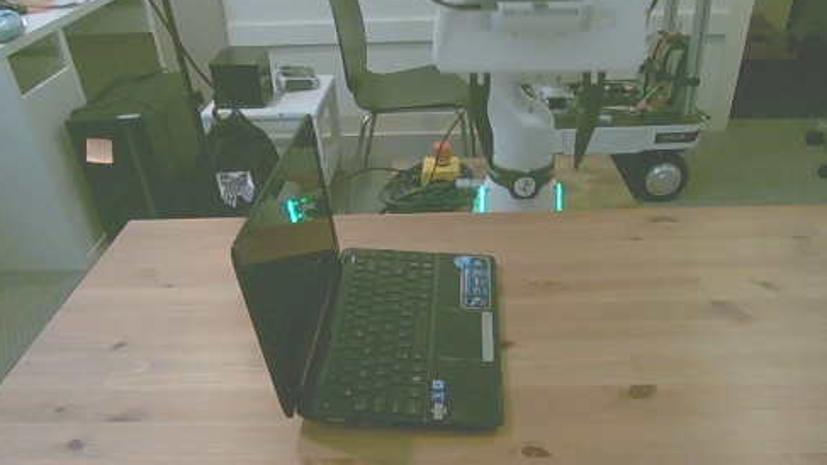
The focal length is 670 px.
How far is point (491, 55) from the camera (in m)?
0.638
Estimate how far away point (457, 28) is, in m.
0.632
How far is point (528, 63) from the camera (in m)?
0.637
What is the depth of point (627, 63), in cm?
62.5
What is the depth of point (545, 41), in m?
0.626
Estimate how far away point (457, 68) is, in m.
0.648
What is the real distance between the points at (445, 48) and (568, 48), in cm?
11.5
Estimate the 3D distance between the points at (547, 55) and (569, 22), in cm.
3.4
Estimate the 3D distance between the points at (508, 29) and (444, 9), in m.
0.063
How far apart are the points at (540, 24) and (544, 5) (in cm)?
1.7
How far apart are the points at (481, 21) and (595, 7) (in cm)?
10.5
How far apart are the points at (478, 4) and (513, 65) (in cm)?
6.6
